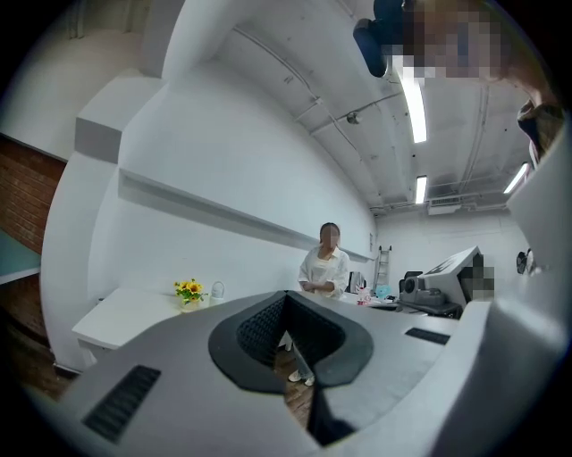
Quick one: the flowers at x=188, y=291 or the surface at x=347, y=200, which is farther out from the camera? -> surface at x=347, y=200
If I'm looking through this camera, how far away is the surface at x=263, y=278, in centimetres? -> 122.0
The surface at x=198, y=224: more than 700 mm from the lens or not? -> yes
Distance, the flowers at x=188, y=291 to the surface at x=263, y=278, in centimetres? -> 69.3
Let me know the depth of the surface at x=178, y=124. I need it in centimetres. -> 65.1
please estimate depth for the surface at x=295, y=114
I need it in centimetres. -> 154.5
